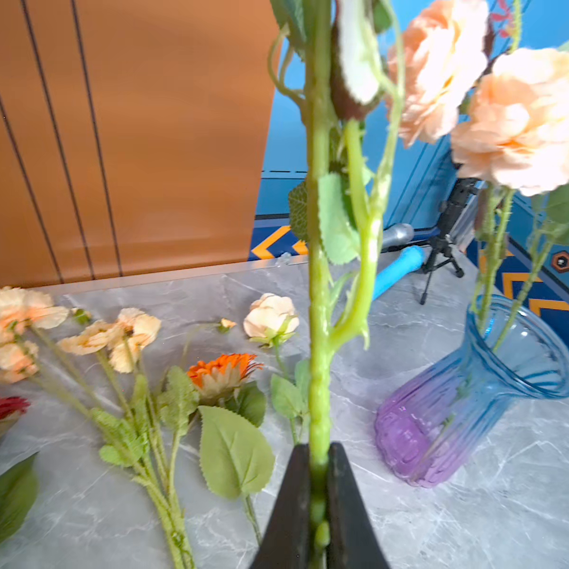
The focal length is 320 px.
<question>Suppose I rotate this shot 90° counterclockwise to make it portrait. Will the vase near (432,423) sit higher or lower in the frame than the orange daisy near (221,376)?
A. higher
B. lower</question>
<answer>A</answer>
<question>Nudge the orange daisy near (221,376) a little leftward in the picture: are the vase near (432,423) and the orange daisy near (221,376) then closer together or further apart?
A. further apart
B. closer together</question>
<answer>A</answer>
